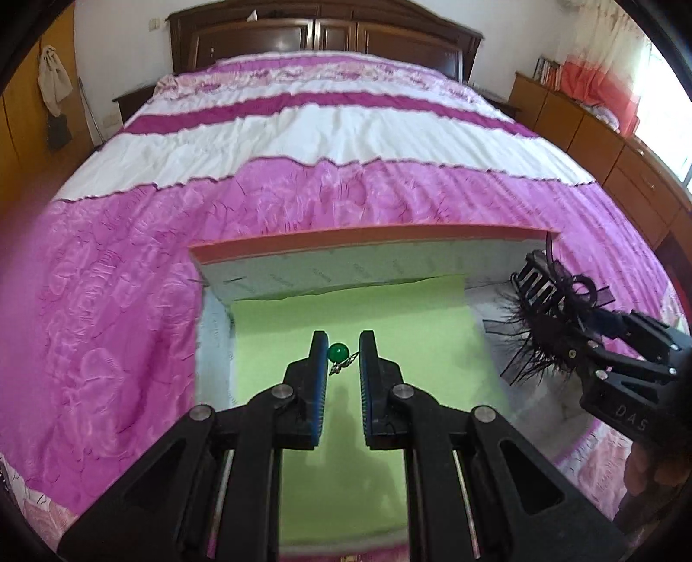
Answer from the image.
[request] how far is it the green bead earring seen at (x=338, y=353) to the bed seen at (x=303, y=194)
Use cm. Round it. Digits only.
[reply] 21
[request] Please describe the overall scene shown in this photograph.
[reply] The photograph shows a bedroom with a bed covered in a purple and white striped bedspread and a dark wooden headboard behind it. In the foreground, black gripper jaws hold a small item with a round green bead above an open box lined with light green material. On the right, a second black gripper is beside a dark, wispy item, and wooden cabinets stand near a bright window.
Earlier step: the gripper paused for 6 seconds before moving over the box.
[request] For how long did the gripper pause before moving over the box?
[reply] The gripper paused for 6 seconds.
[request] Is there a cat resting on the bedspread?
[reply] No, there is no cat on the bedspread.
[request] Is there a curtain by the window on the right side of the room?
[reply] Yes, there is.
